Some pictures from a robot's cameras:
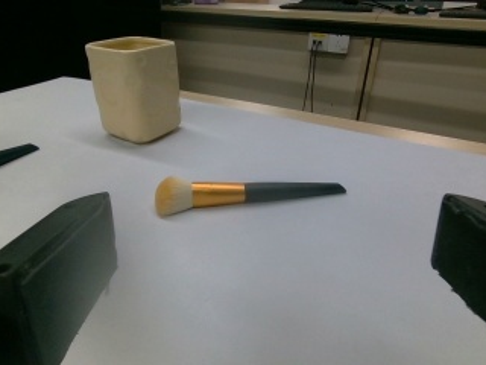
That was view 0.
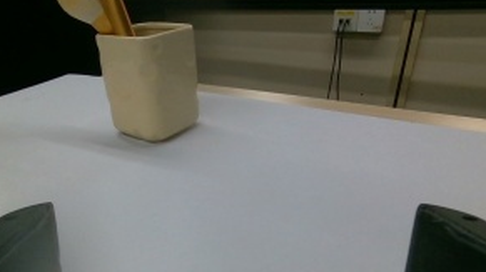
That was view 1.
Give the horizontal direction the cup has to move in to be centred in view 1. Right
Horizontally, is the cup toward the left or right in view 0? Left
